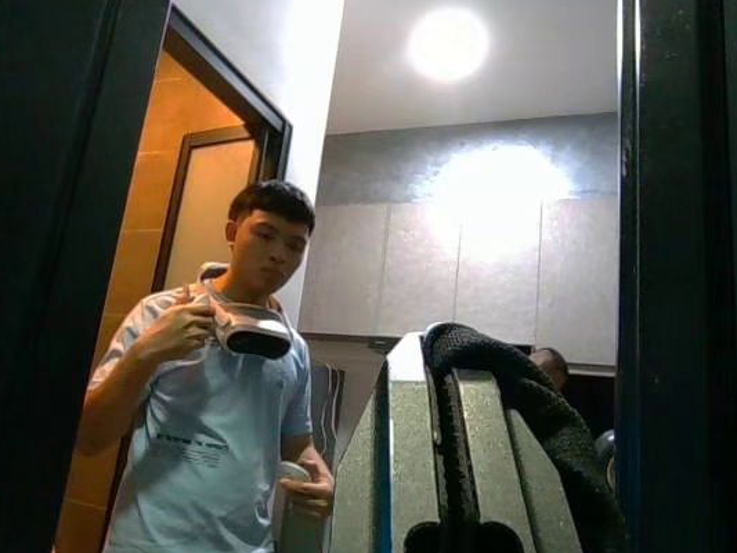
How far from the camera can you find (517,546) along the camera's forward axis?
0.067 m

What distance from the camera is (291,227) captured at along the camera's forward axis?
1.142 meters

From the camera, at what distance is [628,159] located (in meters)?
0.532

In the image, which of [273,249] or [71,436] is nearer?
[71,436]

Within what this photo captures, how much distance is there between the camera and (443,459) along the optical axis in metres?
0.079

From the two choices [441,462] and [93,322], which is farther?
[93,322]

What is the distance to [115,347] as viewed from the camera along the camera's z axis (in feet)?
3.489

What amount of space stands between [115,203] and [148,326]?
0.357 m

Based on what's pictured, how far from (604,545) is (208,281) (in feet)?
3.932

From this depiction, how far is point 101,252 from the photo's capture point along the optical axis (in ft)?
2.513

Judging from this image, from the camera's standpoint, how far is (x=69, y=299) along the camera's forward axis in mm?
720

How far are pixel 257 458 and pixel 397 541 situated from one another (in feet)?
3.853

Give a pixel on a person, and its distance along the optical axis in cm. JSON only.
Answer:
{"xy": [209, 450], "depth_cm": 108.9}

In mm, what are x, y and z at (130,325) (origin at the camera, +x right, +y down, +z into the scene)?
(-462, 95, 1089)

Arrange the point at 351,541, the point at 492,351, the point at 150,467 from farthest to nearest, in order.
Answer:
1. the point at 150,467
2. the point at 492,351
3. the point at 351,541

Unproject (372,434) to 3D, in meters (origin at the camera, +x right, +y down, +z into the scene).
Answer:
(0.001, 0.024, 0.085)

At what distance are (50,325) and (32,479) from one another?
18.5cm

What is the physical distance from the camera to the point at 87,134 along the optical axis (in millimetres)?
736
